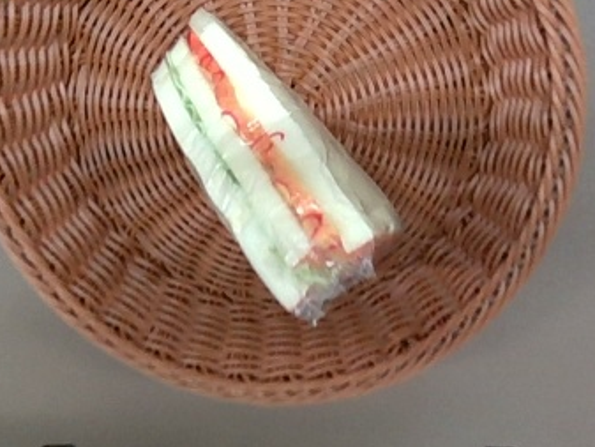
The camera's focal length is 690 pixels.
**The point at (129,444) vs the point at (168,322): how much deeper into the scene is the first? Answer in a sentence.**
The depth gap between the point at (168,322) and the farther point at (129,444) is 6.6cm.

**How far is the point at (438,265) to the point at (159,138)? Answer in a sentence.**
The point at (438,265) and the point at (159,138) sit about 16.3cm from each other.

**Estimate the camera's range to the point at (159,138). Answer in a sentence.**
The picture puts the point at (159,138) at a depth of 36.5cm.

